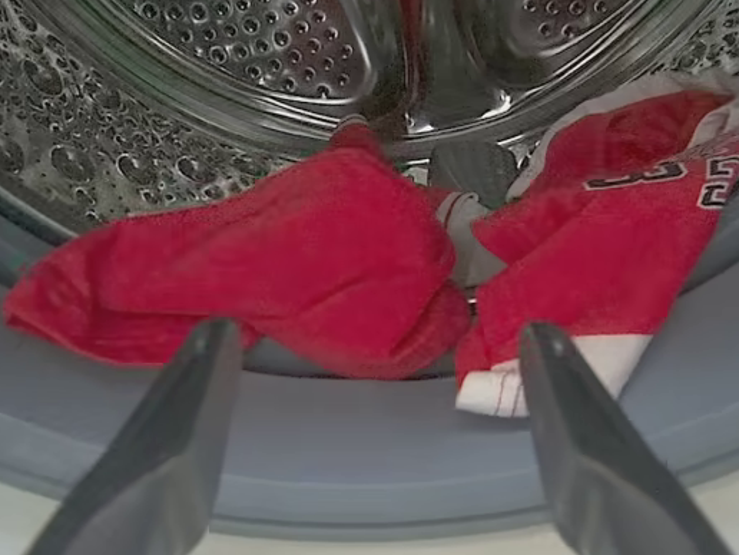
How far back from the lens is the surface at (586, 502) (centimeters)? Somewhere near 7.6 centimeters.
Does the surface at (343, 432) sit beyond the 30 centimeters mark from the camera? No.
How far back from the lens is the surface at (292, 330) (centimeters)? Somewhere near 20.3 centimeters.
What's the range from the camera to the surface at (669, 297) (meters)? The camera is 0.174 meters from the surface at (669, 297).
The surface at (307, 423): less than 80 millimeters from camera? No.
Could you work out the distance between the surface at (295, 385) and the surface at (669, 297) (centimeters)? 10.8 centimeters or so.
